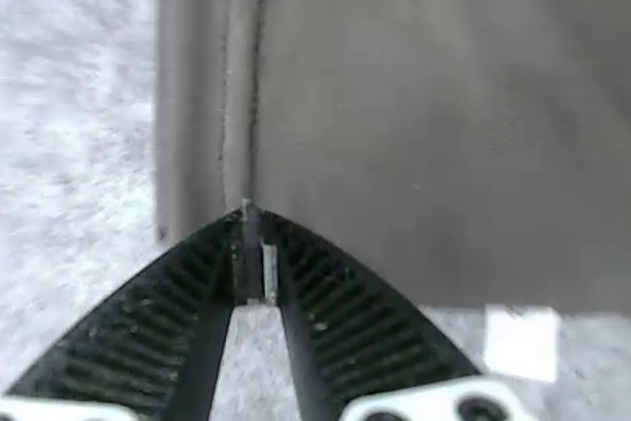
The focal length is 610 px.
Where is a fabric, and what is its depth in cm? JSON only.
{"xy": [477, 0], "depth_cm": 12.9}
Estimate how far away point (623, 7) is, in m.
0.13
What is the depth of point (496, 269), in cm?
14.0
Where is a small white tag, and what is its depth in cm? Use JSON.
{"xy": [522, 336], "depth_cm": 15.0}
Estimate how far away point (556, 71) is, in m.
0.13
